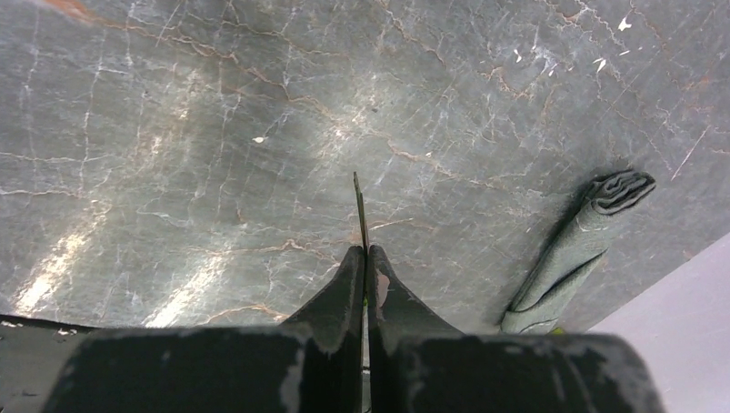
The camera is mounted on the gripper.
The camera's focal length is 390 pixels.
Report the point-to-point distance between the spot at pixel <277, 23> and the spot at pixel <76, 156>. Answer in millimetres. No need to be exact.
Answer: 103
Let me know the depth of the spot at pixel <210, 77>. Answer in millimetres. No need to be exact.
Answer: 167
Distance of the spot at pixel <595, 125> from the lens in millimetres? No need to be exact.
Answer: 292
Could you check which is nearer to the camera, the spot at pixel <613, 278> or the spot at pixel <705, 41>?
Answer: spot at pixel <705, 41>
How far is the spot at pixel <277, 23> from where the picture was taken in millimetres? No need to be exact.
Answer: 162
